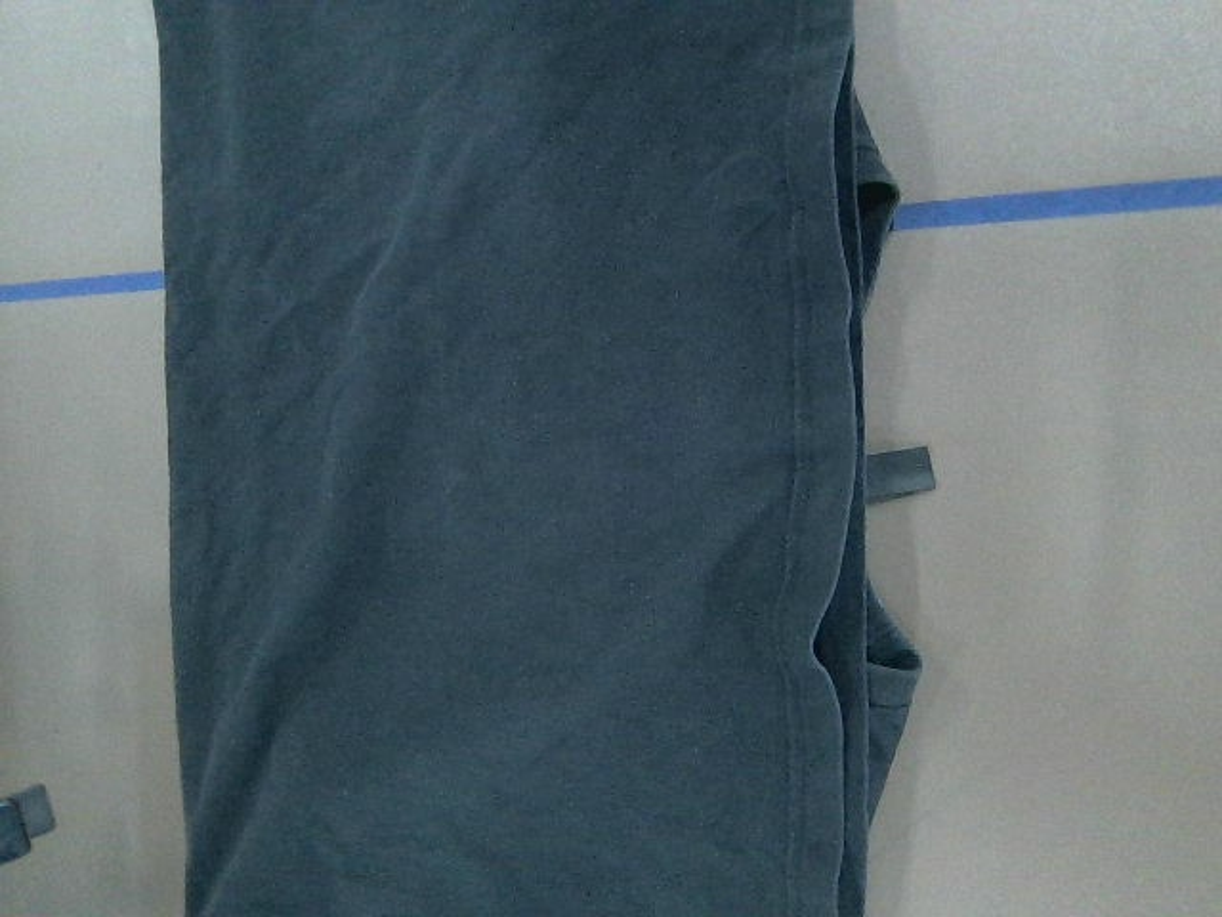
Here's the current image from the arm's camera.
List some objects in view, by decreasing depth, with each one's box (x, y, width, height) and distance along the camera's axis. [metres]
blue tape strip: [0, 271, 164, 31], 0.487 m
dark blue folded cloth: [155, 0, 765, 917], 0.386 m
blue tape strip: [892, 176, 330, 55], 0.297 m

